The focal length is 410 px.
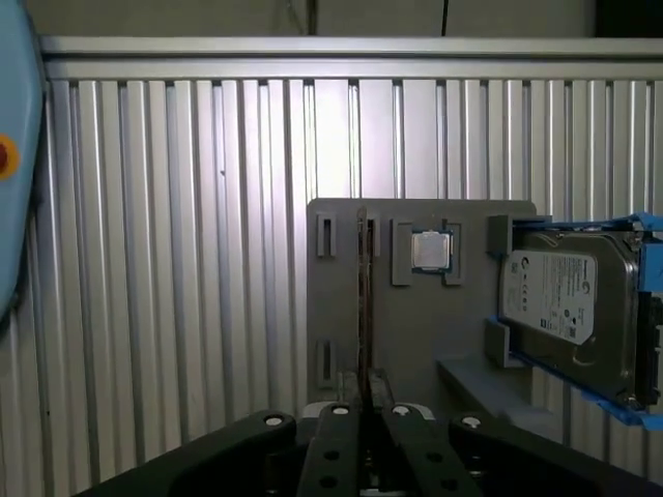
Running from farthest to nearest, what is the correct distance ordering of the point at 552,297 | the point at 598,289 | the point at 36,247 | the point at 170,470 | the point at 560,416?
the point at 560,416, the point at 36,247, the point at 552,297, the point at 598,289, the point at 170,470

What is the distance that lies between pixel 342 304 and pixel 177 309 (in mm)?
143

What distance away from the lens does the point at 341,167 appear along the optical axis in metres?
0.35

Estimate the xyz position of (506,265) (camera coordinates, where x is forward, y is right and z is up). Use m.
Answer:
(0.342, 0.146, -0.010)

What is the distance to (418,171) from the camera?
1.177 ft

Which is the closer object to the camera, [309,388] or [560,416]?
[309,388]

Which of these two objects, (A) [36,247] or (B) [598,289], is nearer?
(B) [598,289]

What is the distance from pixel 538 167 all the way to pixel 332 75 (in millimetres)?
201

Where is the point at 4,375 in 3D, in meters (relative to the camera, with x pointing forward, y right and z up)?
(0.347, -0.281, -0.105)

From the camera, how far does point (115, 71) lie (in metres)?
0.34

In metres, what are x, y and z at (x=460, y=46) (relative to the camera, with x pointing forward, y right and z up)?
(0.353, 0.111, 0.180)

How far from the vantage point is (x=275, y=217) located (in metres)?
0.35

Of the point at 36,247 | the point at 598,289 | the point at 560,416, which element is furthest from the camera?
the point at 560,416

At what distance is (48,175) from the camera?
340 millimetres

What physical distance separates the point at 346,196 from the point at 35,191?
262mm

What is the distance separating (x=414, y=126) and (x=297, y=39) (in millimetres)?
124

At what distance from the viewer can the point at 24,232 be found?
323mm

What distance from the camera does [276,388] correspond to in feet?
1.19

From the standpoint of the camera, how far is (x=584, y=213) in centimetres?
37.2

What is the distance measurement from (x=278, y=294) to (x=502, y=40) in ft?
0.97

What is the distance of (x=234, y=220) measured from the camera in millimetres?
352

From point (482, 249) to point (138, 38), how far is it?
13.39 inches

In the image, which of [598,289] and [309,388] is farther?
[309,388]
